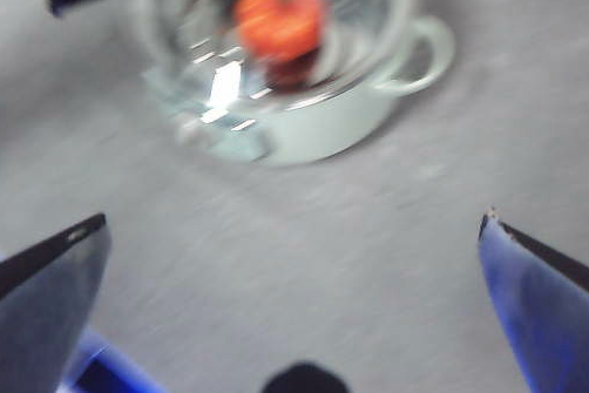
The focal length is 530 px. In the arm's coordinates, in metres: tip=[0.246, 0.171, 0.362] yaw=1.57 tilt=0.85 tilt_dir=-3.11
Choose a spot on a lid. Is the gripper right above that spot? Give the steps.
Lid: at (291, 9)
Spot straight below the gripper: (309, 347)
Gap right in the image ≈ -0.012 m
Gap up in the image ≈ 0.257 m
Image right, in the arm's axes = (cos(yaw), sin(yaw)) = (cos(1.57), sin(1.57)) = (0.001, 1.000)
Image up, in the arm's axes = (-sin(yaw), cos(yaw)) = (-1.000, 0.001)
Move = gap right × image right + gap up × image up = -0.012 × (0.001, 1.000) + 0.257 × (-1.000, 0.001) = (-0.257, -0.012) m
Goal = tip + move = (0.246, 0.171) + (-0.257, -0.012) = (-0.011, 0.159) m
Length of the move = √((-0.257)² + (-0.012)²) = 0.257 m
Lined up (within 0.02 m)? 0.257 ≥ 0.02, so no
